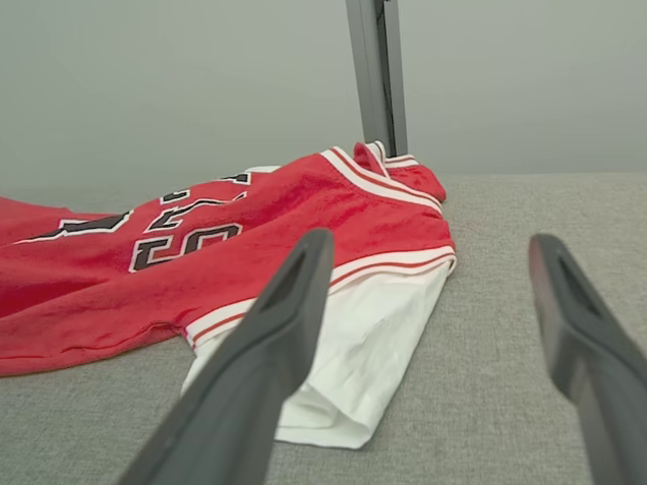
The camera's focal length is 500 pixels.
What distance separates the point at [115, 20] from the camera, in cm? Number only.
73.4

Guess how far the point at [498, 31] is from the lens. (Unit: cm) Number only.
59.3

Please report the distance between the lens and the point at [592, 199]. (Unit: cm) Number only.
35.5

the point at [372, 466] further than 10 centimeters from cam
Yes.

Depth of the point at [26, 46] from the viewer, in cm? Number only.
79.3

